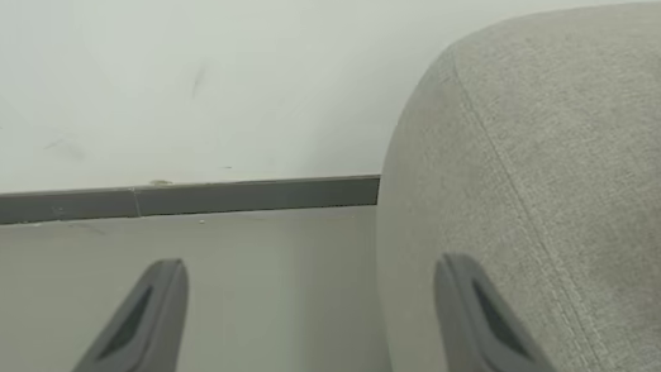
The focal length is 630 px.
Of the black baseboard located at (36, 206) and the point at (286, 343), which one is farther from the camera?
the black baseboard located at (36, 206)
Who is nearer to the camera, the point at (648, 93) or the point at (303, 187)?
the point at (648, 93)
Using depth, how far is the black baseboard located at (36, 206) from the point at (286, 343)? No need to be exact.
40 centimeters
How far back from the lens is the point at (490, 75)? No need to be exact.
40 centimeters
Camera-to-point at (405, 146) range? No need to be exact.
47 centimeters
